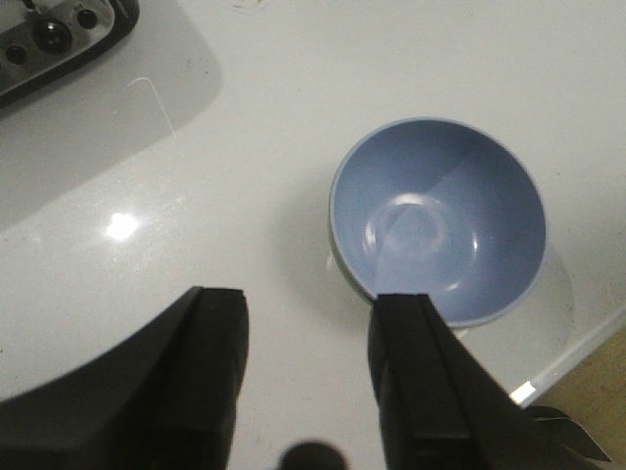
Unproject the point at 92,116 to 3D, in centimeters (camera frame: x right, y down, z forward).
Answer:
(-18.6, -8.1, 40.6)

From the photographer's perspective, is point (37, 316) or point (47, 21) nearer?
point (37, 316)

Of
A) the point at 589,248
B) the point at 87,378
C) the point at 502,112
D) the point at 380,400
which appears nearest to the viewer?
the point at 87,378

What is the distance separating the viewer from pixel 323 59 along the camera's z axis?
0.424 meters

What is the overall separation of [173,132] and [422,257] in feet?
0.735

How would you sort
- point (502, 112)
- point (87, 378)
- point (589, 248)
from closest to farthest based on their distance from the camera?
point (87, 378) < point (589, 248) < point (502, 112)

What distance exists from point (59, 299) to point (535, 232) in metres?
0.326

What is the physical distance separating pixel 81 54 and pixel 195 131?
0.113 m

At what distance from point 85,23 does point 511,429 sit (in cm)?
41.9

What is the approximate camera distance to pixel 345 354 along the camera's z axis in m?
0.328

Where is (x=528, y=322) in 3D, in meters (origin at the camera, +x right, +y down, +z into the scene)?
(0.149, 0.076, 0.335)

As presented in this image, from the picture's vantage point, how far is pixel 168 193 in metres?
0.377

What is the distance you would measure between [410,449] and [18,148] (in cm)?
42.0

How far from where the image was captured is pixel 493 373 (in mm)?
323

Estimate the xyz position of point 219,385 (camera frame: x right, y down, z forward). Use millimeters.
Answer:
(-16, 29, 82)

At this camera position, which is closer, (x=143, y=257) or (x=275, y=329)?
(x=275, y=329)

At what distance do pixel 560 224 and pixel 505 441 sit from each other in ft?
1.092

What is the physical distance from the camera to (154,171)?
38.5cm

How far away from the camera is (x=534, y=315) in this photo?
337mm

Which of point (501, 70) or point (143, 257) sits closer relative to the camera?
point (143, 257)

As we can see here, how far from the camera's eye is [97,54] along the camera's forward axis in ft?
1.346

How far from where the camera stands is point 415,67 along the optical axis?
1.372ft

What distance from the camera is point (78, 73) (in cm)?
42.3
